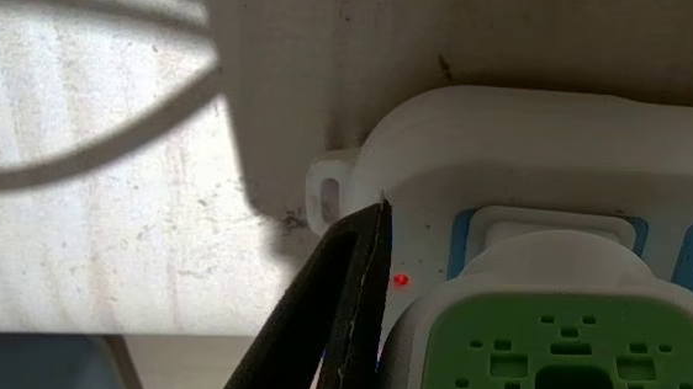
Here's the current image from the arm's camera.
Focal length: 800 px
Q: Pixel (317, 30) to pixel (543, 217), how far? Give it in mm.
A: ~61 mm.
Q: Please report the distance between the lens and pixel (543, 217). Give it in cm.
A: ~13.3 cm.
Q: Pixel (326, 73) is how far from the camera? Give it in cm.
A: ~16.9 cm.
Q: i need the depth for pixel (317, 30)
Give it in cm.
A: ~16.4 cm.
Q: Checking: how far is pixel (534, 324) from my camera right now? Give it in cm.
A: ~8.6 cm.
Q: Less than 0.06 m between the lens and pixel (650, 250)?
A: No.
